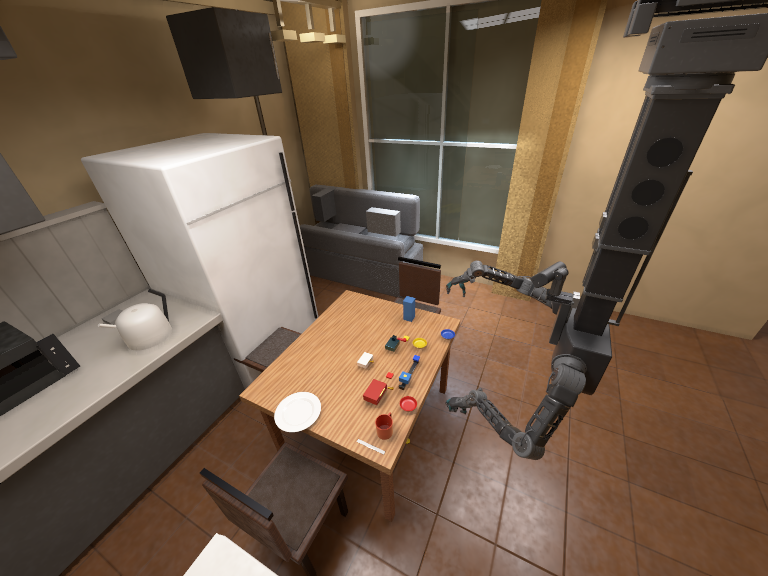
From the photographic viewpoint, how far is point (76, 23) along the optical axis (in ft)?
7.09

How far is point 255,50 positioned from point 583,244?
345.1 centimetres

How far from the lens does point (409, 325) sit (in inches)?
95.04

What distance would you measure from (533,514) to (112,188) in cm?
338.8

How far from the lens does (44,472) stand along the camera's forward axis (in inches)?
65.40

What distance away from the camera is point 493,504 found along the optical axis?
2.07m

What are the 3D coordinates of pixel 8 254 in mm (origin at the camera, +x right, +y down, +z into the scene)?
(-2218, -198, 1909)

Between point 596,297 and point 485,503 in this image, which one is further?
point 485,503

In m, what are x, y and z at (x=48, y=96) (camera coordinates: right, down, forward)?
(-2.201, -1.256, 2.120)

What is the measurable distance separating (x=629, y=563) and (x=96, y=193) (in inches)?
167.45

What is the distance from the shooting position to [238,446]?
2.47 metres

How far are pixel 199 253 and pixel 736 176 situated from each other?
407.5 centimetres

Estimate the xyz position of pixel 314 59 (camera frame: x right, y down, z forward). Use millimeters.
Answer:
(-739, -2429, 3435)

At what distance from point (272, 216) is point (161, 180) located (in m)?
0.82

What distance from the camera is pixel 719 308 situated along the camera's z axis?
3.10 metres

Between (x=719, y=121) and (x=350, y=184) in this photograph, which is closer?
(x=719, y=121)

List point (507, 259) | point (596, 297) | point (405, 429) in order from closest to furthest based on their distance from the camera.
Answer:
1. point (596, 297)
2. point (405, 429)
3. point (507, 259)

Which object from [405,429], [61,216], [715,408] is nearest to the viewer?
[405,429]

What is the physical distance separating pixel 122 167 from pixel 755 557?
4236mm

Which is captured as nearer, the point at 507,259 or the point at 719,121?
the point at 719,121

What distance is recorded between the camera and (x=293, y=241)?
2.82m

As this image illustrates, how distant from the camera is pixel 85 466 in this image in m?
1.83

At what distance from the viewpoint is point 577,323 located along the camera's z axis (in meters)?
1.38
